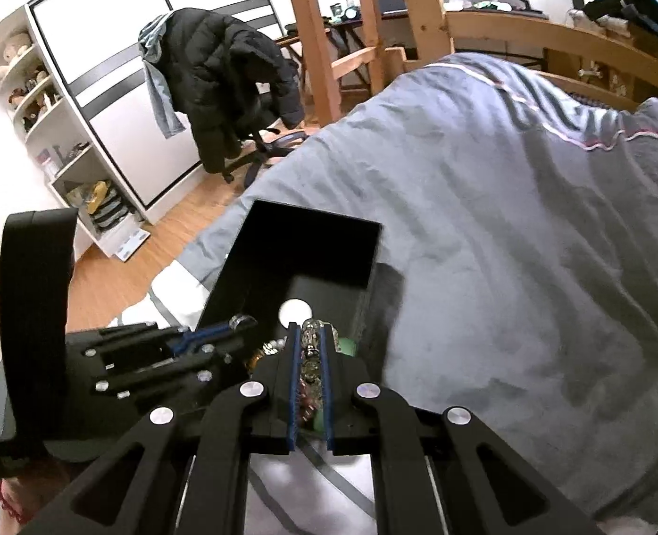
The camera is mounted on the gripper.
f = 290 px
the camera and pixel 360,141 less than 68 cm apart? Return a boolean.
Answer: True
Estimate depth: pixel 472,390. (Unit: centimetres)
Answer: 18.8
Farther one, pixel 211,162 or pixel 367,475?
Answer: pixel 211,162
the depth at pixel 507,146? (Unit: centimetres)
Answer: 31.8
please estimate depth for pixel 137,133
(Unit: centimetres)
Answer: 144.5
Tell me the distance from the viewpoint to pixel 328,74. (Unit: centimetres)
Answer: 52.0
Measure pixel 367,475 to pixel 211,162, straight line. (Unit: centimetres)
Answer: 145.8
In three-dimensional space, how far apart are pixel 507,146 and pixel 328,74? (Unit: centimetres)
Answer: 39.9
